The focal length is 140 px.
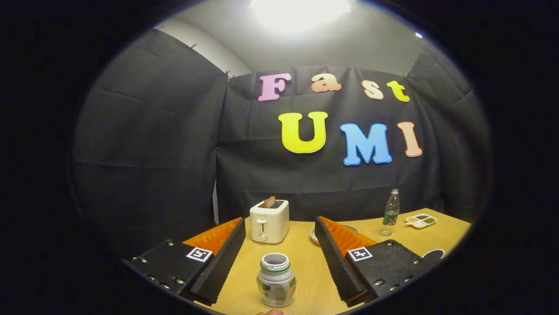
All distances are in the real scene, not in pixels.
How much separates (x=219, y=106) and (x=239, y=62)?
1.207m

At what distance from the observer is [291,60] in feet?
4.936

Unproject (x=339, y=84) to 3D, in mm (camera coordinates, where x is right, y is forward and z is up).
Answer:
(385, 805, 629)

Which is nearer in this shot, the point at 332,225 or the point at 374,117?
the point at 332,225

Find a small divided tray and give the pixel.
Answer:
[421,220]

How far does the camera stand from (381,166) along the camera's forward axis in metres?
0.706

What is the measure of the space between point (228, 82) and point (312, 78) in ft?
2.370

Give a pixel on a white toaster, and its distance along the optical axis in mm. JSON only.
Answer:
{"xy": [269, 220], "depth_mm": 446}

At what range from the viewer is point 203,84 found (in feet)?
2.494

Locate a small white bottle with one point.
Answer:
(276, 280)

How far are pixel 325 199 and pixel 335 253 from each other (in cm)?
72.0

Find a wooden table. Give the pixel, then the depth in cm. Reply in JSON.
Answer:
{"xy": [305, 258], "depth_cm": 34.5}

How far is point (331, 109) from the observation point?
80.2 cm

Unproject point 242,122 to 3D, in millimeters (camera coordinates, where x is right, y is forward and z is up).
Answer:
(-288, 908, 315)

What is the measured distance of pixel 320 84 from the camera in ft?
2.734

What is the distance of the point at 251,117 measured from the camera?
89.8 cm

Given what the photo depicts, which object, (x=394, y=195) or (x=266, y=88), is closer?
(x=394, y=195)

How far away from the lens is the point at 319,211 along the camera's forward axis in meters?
0.753

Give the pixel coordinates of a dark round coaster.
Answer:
(433, 254)

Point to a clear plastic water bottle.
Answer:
[390, 212]

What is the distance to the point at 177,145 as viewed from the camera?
622 millimetres

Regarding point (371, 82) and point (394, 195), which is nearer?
point (394, 195)

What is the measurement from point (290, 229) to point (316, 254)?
0.239m
